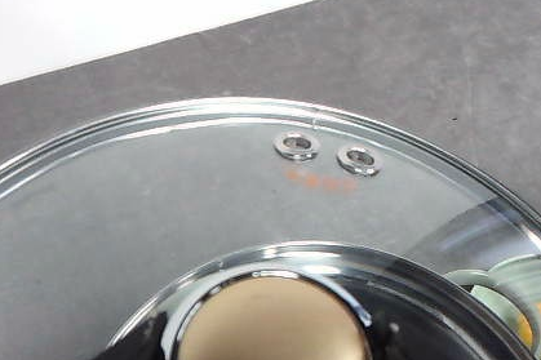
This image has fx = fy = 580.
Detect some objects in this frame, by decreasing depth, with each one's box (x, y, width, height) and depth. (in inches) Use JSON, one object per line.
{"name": "metal washer", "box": [274, 132, 46, 29], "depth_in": 7.7}
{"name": "metal washer", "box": [336, 145, 47, 32], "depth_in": 7.6}

